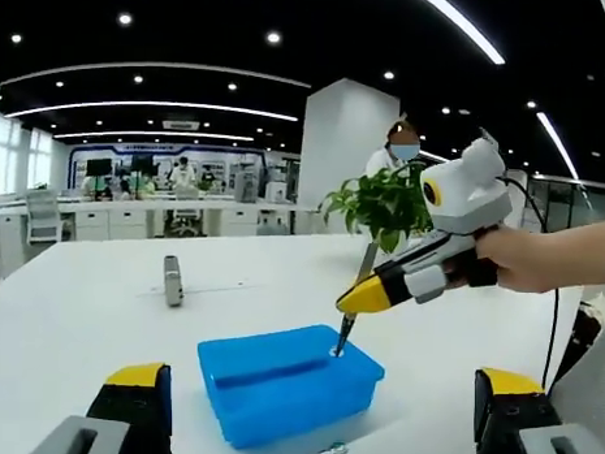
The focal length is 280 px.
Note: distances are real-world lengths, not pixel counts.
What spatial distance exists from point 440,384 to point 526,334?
0.882 feet

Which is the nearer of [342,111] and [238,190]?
[342,111]

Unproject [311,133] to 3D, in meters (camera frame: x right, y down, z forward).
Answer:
(0.110, -1.273, 3.573)

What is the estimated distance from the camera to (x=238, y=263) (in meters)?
0.773

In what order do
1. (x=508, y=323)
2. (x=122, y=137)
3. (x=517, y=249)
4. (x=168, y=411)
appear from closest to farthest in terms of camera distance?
1. (x=168, y=411)
2. (x=517, y=249)
3. (x=508, y=323)
4. (x=122, y=137)

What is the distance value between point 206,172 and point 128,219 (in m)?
2.953

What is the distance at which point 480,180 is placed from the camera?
19.3 cm

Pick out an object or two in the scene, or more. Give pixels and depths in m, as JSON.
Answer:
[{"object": "container", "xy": [279, 387], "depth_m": 0.274}, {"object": "tweezers", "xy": [348, 329], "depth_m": 0.247}]

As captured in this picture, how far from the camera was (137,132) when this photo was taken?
4.466 m

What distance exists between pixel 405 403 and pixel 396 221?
557 mm

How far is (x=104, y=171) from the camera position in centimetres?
400.8

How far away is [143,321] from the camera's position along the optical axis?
38.3cm

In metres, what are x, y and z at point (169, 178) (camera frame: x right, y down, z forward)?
(-2.565, -0.933, 4.785)

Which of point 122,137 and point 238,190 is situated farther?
point 122,137

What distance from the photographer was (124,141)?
442.1 centimetres

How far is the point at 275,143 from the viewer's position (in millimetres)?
5131

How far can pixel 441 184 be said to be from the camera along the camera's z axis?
0.213 meters

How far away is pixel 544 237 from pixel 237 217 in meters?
2.765
